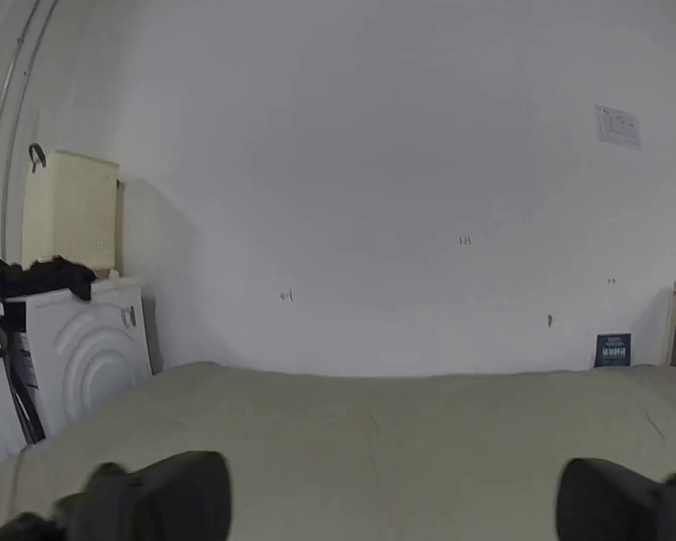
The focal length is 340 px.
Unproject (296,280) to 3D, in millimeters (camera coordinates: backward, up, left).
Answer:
(-1254, -34, 153)

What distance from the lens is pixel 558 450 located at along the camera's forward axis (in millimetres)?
540

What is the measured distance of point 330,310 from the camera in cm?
123.2

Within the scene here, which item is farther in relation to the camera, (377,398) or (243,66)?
(243,66)

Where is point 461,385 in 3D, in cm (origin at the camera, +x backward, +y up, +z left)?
(-97.7, -35.8, -38.0)

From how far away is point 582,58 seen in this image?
3.295ft

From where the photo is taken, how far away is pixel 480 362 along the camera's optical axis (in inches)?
44.57

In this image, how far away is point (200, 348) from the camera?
134.6 cm

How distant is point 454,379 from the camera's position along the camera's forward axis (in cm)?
102.9

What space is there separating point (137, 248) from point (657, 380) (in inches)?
83.63

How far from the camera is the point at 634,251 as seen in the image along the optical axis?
1.004 meters

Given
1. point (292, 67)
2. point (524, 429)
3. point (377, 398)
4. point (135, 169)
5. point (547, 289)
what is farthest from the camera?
point (135, 169)

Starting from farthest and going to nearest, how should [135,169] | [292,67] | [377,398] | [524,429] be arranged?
[135,169]
[292,67]
[377,398]
[524,429]

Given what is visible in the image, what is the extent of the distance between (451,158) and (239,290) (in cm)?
92.3

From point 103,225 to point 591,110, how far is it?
6.691 ft

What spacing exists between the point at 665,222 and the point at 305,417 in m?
1.562

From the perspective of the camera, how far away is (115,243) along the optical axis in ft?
4.580

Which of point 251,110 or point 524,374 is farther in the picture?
point 251,110

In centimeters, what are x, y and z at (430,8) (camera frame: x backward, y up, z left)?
(-111.7, 109.6, -32.0)

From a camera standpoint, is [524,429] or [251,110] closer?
[524,429]

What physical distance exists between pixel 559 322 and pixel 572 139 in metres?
0.719

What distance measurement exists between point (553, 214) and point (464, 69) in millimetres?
650

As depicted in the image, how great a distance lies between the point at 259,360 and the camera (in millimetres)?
1291
